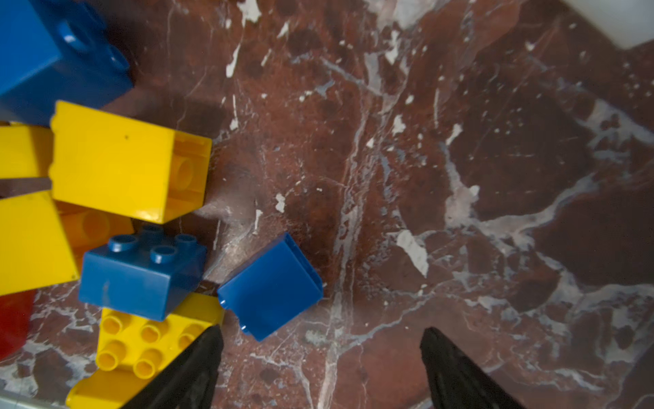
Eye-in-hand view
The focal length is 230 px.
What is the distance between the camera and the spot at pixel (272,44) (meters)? 0.104 m
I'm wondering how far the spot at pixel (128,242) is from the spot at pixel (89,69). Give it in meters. 0.062 m
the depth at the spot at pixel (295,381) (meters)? 0.132 m
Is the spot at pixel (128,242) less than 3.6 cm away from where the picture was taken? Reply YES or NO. NO
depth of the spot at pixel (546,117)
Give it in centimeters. 11.3 cm
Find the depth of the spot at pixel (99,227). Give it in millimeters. 96 mm
